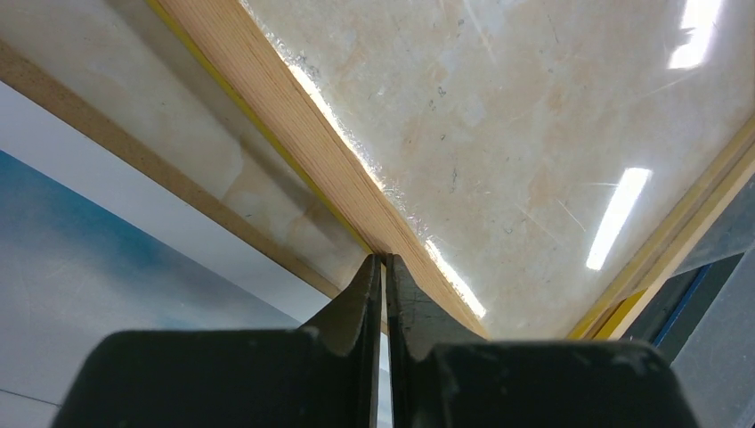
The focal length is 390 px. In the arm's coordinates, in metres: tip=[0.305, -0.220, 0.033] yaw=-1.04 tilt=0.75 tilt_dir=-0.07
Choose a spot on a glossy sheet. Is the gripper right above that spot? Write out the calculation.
Glossy sheet: pixel (536, 116)
Where the gripper would land: (363, 248)
Error right in the image ~ 0.096 m
Error up in the image ~ 0.054 m
Image right, in the arm's axes = (cos(yaw), sin(yaw)) = (cos(-1.04), sin(-1.04)) = (0.506, -0.862)
Image up, in the arm's axes = (-sin(yaw), cos(yaw)) = (0.862, 0.506)
Move = error right * image right + error up * image up = 0.096 * (0.506, -0.862) + 0.054 * (0.862, 0.506) = (0.095, -0.055) m
Target = tip + move = (0.305, -0.220) + (0.095, -0.055) = (0.400, -0.275) m
Distance to move = sqrt(0.095**2 + (-0.055)**2) = 0.110 m
Lined up (within 0.02 m)? 0.110 >= 0.02, so no
